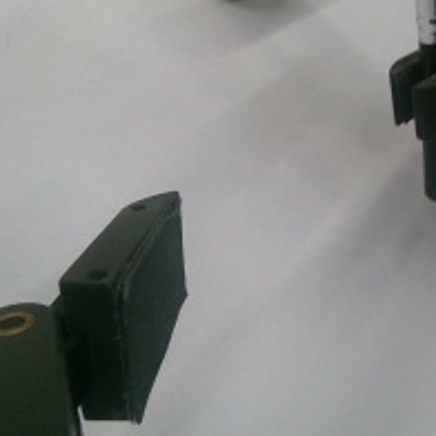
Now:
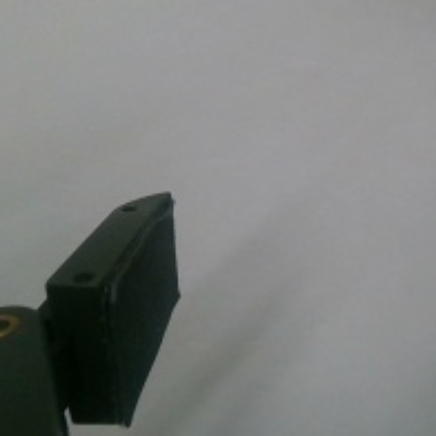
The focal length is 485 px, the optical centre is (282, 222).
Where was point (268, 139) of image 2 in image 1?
hidden
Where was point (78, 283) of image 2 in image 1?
on the gripper
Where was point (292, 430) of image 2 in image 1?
out of view
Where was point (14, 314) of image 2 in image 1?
on the gripper
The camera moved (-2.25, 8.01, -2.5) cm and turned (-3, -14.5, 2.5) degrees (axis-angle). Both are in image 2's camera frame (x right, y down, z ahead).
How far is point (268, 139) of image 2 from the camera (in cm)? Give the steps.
Match in image 1: hidden, so can't triangulate
Depth ≈ 20.5 cm
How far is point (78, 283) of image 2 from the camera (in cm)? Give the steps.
Match in image 1: it moves with the camera, so can't triangulate
Depth ≈ 7.2 cm
